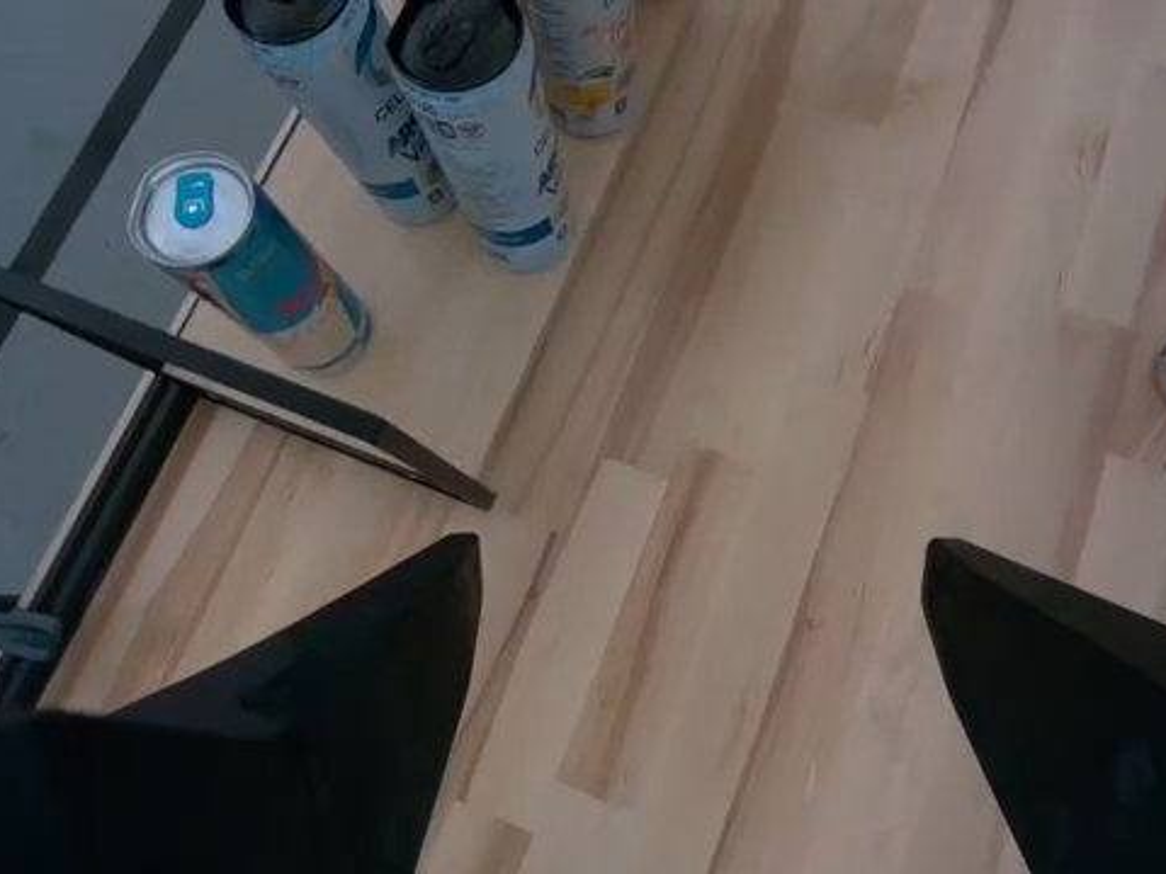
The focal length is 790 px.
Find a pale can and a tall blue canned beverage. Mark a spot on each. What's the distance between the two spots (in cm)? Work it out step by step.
Pale can: at (601, 47), depth ≈ 39.9 cm
Tall blue canned beverage: at (460, 44), depth ≈ 30.1 cm
Difference in the image plane ≈ 6.8 cm
Depth difference = 39.9 - 30.1 = 9.8 cm
Distance = √(difference in the image plane² + depth difference²) = √(6.8² + 9.8²) = 11.9 cm
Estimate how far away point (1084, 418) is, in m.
0.459
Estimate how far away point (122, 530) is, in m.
0.457
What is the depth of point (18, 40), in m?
1.662
